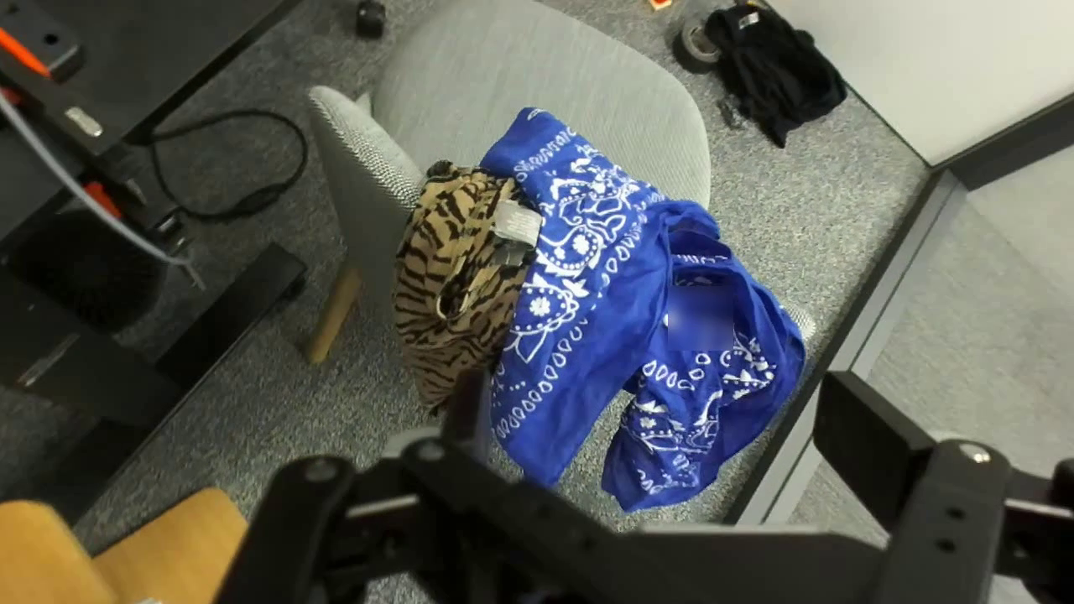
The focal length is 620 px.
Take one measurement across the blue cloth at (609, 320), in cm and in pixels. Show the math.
True size ≈ 20.8 cm
Edge pixels: (520, 466), (682, 201)
Size in the image = sqrt((682 - 520)^2 + (466 - 201)^2) = 311 px
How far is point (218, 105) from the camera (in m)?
1.156
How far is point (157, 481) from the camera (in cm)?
97.5
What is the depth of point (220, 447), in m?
1.013
